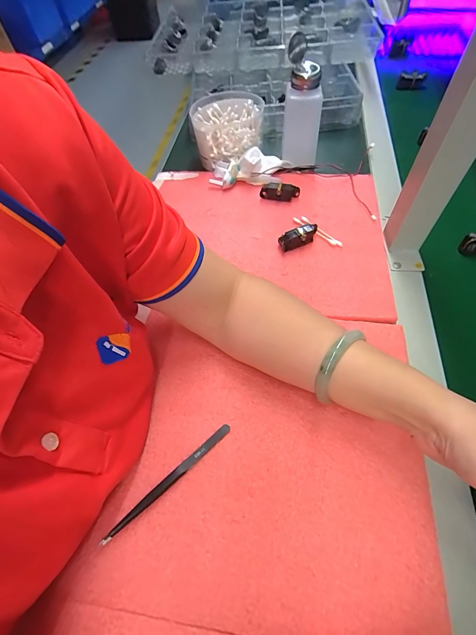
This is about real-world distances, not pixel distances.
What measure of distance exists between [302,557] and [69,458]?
19.0 centimetres

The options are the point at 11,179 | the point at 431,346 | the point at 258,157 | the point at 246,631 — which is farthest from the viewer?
the point at 258,157

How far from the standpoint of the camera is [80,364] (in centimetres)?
22.5

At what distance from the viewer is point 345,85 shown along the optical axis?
1.909 ft

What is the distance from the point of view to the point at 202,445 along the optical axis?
0.286 meters

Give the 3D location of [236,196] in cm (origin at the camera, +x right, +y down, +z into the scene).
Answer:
(-0.2, -18.5, 47.6)

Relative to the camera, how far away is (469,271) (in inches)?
25.59

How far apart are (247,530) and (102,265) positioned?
237mm

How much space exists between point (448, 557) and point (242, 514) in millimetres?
160

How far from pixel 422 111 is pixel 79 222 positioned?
0.789m

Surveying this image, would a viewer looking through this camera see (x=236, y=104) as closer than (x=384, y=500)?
No

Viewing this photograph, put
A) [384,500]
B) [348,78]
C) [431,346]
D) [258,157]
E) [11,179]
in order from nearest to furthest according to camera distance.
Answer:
[11,179], [384,500], [431,346], [258,157], [348,78]

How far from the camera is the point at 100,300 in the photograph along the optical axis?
0.219m

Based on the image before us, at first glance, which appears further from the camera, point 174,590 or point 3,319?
point 174,590

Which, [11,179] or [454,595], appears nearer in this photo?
[11,179]

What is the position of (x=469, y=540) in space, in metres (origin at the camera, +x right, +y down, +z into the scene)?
(0.179, 0.173, 0.241)

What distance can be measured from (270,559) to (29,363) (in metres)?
0.225

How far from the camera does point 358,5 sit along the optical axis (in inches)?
26.21

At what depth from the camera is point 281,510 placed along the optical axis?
0.258 metres

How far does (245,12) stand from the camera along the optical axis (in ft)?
2.284

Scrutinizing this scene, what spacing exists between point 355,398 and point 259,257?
0.722 feet

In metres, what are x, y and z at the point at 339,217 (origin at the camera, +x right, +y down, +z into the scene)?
(0.143, -0.140, 0.435)

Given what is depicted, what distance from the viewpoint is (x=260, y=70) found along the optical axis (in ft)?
2.048
